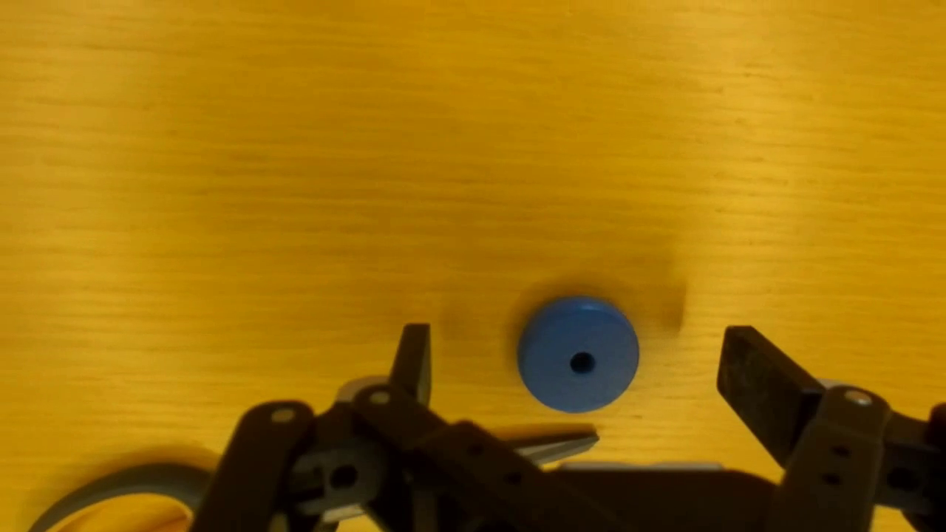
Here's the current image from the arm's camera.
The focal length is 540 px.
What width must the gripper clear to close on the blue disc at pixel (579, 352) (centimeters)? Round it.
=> roughly 4 centimeters
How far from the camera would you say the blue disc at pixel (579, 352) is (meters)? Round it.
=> I'd estimate 0.17 meters.
